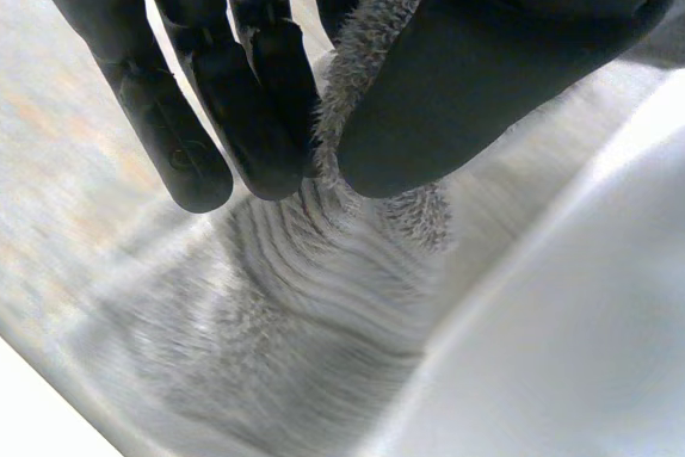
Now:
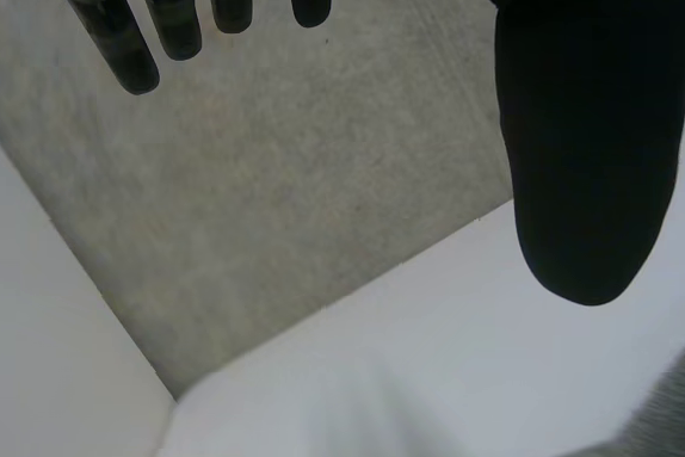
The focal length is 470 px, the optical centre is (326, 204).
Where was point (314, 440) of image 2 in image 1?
out of view
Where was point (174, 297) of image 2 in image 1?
out of view
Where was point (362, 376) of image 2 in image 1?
out of view
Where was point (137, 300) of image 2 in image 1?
out of view
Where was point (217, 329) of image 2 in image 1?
out of view
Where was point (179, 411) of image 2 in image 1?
out of view
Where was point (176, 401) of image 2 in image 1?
out of view
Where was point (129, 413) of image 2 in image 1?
out of view
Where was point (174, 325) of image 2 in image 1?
out of view
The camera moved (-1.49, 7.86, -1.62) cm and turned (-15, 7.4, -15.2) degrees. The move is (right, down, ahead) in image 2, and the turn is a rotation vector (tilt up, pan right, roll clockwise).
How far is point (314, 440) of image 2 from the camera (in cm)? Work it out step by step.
Match in image 1: out of view, so can't triangulate
Depth ≈ 42.0 cm
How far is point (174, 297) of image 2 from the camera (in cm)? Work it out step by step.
Match in image 1: out of view, so can't triangulate
Depth ≈ 64.4 cm
